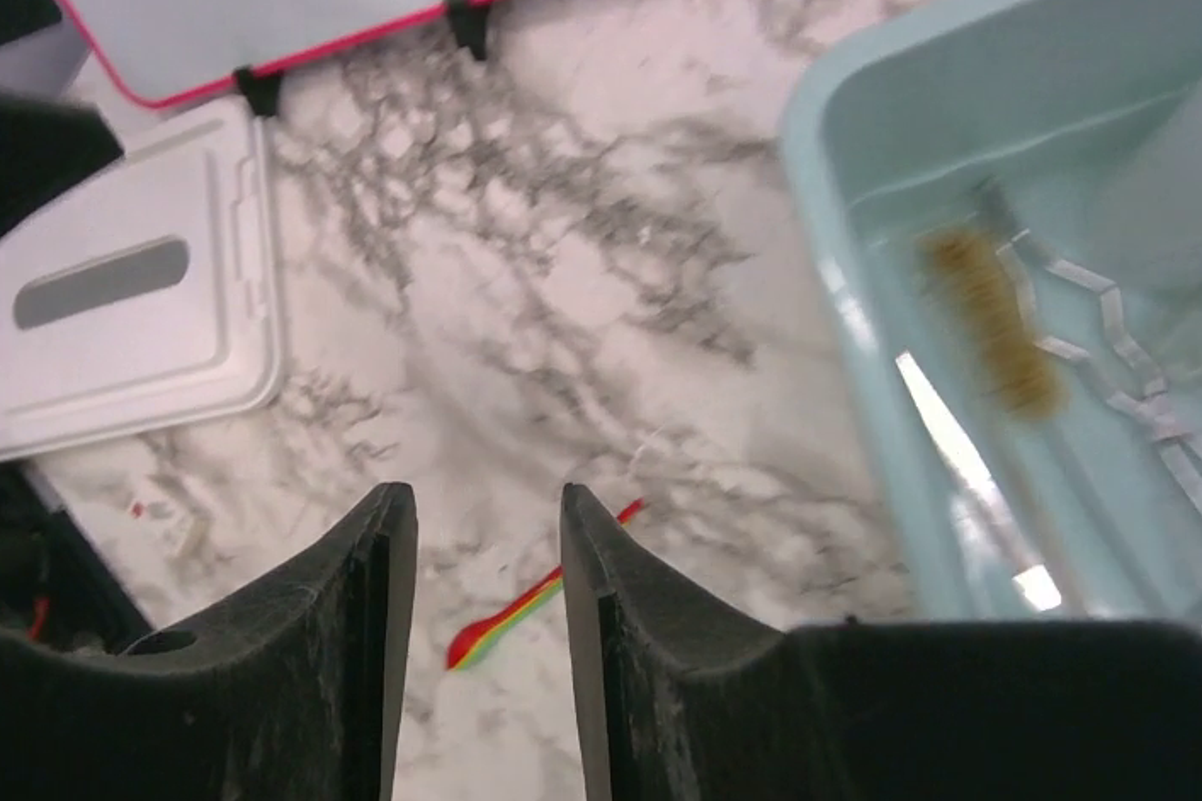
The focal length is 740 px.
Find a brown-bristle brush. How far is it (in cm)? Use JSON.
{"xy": [961, 250], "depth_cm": 32.5}
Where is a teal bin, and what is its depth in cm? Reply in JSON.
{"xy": [1010, 89], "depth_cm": 25.0}
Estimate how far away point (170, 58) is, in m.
0.480
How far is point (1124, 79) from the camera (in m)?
0.255
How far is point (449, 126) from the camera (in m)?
0.443
